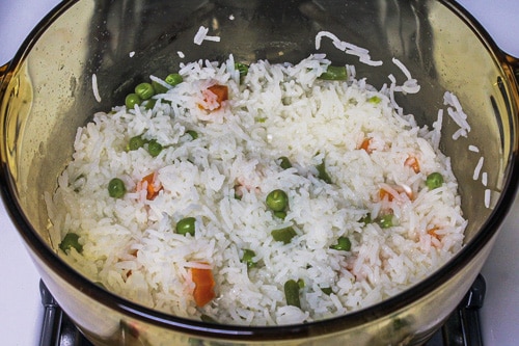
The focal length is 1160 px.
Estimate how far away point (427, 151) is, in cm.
62.7
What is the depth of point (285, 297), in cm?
56.0
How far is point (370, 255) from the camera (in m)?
0.58
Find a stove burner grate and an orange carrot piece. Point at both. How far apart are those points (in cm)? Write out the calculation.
Stove burner grate: at (444, 337), depth ≈ 56.7 cm
Orange carrot piece: at (202, 286), depth ≈ 56.1 cm
Gap across the image ≈ 12.0 cm
Depth gap = 56.7 - 56.1 = 0.6 cm
Total distance = √(gap across the image² + depth gap²) = √(12.0² + 0.6²) = 12.0 cm
